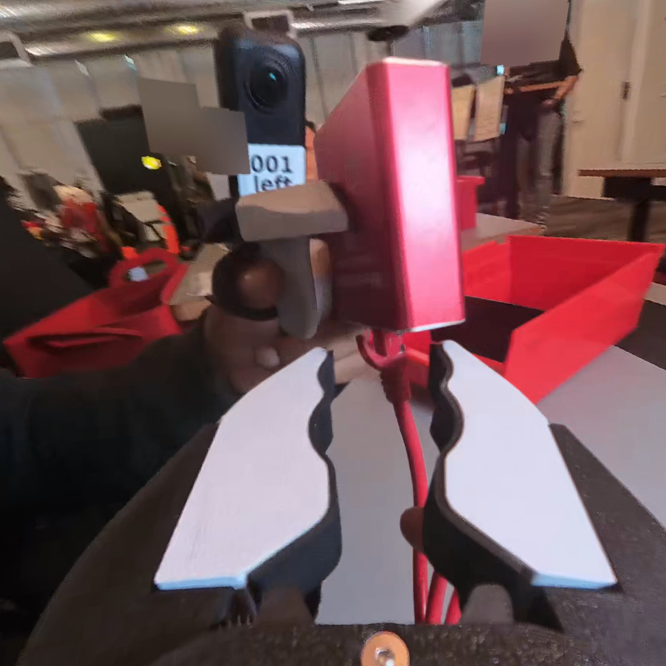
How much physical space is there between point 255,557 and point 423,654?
0.099ft

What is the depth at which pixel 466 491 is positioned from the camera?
71 mm

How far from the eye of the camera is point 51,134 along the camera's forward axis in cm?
581.1

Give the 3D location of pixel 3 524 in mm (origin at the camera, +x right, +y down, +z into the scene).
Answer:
(-251, 151, 333)

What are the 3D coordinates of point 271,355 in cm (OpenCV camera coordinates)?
(-3.1, 1.3, 21.9)

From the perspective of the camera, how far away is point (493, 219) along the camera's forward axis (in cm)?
97.2

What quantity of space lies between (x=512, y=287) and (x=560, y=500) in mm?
589

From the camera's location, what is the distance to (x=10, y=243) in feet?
3.47

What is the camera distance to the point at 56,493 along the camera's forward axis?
336 mm

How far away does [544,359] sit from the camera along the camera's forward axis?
0.34 meters

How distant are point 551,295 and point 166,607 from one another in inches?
23.65

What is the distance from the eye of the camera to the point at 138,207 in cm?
494.7

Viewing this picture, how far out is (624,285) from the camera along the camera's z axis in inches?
15.41

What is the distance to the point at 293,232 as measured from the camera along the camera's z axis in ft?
0.44

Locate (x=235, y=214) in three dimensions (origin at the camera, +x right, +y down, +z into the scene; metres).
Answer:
(-0.036, -0.044, 0.168)
